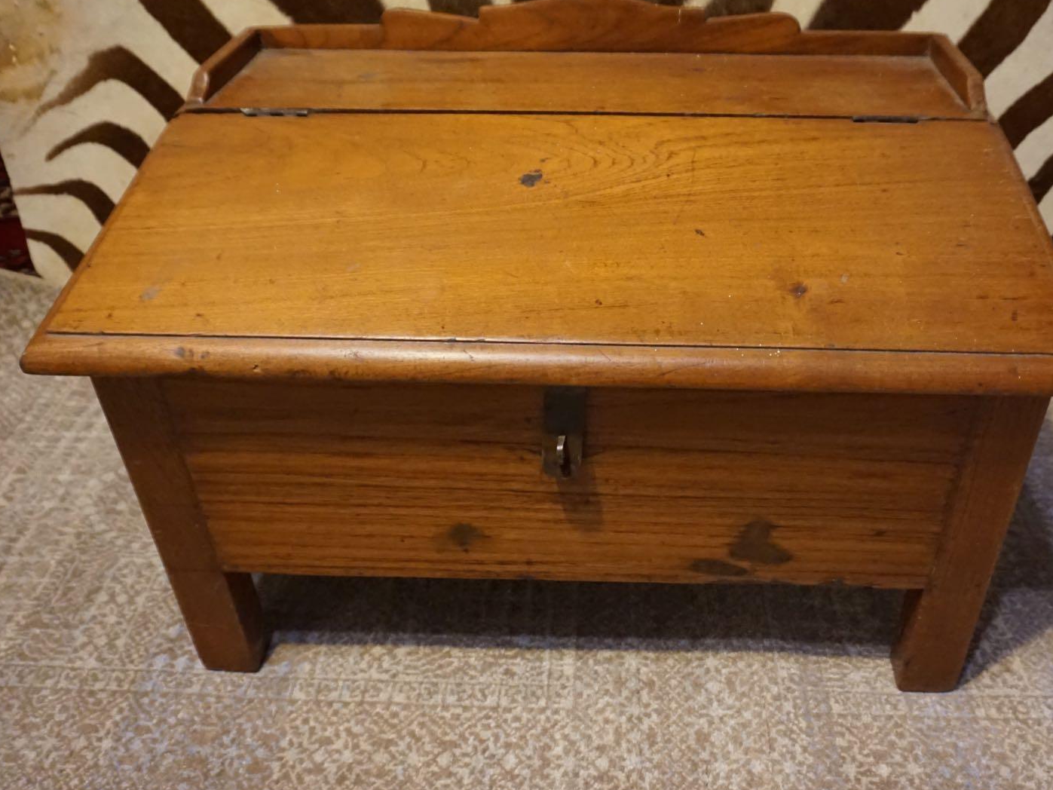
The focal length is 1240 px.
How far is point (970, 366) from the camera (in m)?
0.84
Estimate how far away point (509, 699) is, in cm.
107.2
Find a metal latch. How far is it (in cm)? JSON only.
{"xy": [564, 431], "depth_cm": 91.0}
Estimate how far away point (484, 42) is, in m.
1.21
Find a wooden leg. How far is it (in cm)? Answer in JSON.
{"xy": [182, 529], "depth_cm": 98.3}
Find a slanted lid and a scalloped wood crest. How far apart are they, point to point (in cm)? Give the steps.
Slanted lid: at (580, 224), depth ~ 94.6 cm
Scalloped wood crest: at (587, 35), depth ~ 121.0 cm
Gap across the image ~ 21.4 cm
Depth gap = 121.0 - 94.6 = 26.4 cm
Total distance = sqrt(gap across the image**2 + depth gap**2) = sqrt(21.4**2 + 26.4**2) = 34.0 cm
